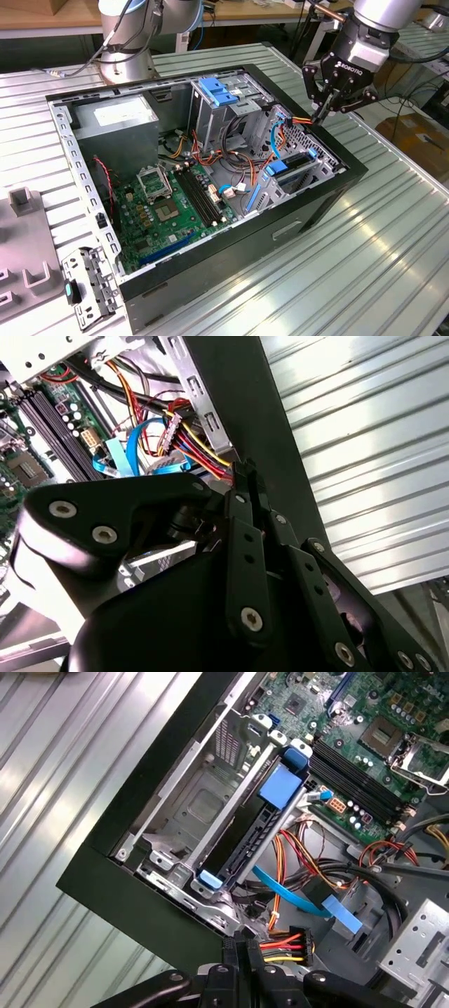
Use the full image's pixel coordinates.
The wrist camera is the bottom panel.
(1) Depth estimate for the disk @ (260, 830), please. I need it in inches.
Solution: Around 8 in.
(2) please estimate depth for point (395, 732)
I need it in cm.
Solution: Maybe 34 cm.
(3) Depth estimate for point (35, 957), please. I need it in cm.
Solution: Somewhere near 35 cm.
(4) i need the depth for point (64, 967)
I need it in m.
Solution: About 0.35 m from the camera.
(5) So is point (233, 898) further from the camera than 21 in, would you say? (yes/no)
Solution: no
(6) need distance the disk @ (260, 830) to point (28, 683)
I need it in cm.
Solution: Just about 36 cm.
